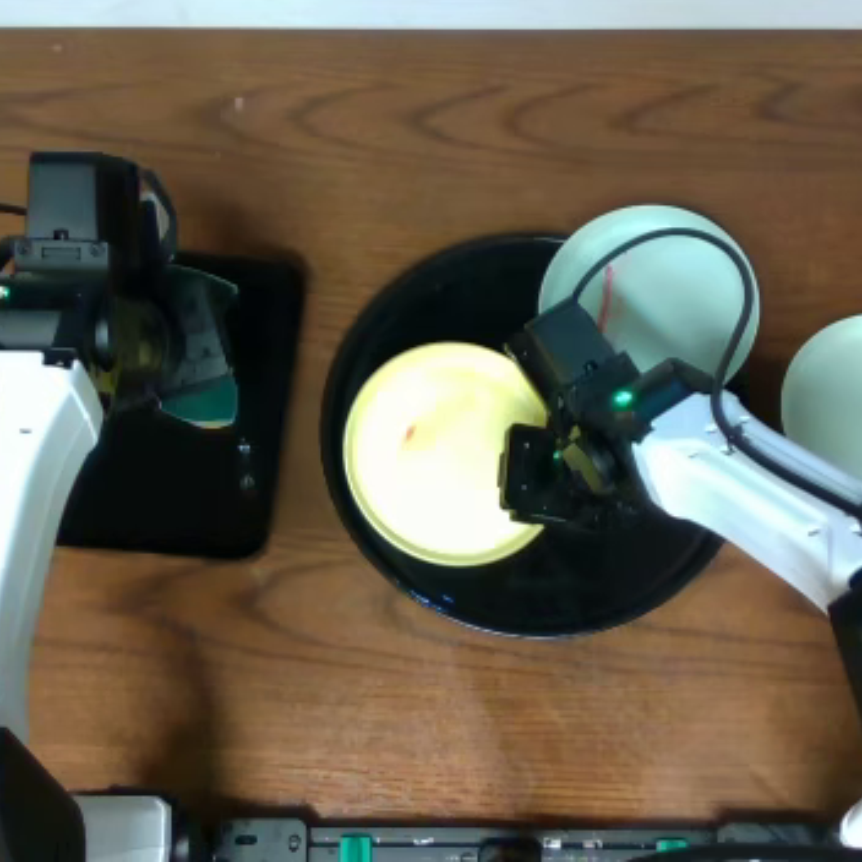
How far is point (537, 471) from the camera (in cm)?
80.5
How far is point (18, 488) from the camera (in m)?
0.475
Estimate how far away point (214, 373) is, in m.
0.708
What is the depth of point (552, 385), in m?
0.726
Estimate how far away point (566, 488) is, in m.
0.771
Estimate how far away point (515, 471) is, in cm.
80.5
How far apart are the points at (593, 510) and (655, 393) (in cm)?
18.7
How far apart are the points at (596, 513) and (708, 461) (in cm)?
23.9
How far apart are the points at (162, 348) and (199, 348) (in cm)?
3.9
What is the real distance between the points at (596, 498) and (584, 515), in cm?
4.6
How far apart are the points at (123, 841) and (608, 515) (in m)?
0.393
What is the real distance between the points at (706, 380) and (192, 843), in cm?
42.6
